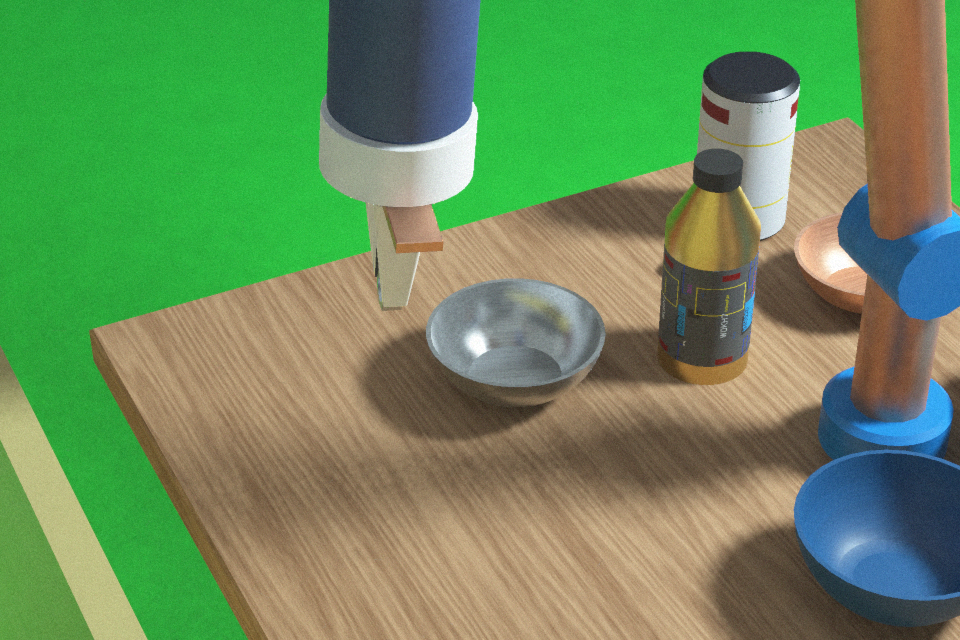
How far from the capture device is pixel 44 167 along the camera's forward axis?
313.5cm

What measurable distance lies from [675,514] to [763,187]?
0.966 ft

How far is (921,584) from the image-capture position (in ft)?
3.737

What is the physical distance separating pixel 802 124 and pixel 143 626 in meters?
1.442

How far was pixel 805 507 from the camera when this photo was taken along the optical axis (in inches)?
44.83

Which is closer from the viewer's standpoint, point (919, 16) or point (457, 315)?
point (919, 16)

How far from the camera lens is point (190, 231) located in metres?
2.993

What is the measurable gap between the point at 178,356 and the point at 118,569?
3.813ft

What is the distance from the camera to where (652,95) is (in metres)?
3.307

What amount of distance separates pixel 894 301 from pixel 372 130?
14.47 inches

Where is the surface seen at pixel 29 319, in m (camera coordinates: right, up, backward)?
(-0.633, 0.001, -2.819)

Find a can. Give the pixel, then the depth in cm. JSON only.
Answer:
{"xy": [753, 126], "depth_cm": 135.4}

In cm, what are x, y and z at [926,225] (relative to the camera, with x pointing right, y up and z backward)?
(24.8, 5.3, -111.7)

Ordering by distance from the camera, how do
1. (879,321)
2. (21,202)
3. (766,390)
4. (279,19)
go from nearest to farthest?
(879,321), (766,390), (21,202), (279,19)

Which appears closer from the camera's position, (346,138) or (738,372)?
(346,138)

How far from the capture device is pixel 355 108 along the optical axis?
3.035ft

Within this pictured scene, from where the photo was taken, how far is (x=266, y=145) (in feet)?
10.451

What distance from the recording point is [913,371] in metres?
1.183

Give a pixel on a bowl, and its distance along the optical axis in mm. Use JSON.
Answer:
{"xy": [515, 340], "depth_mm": 1317}
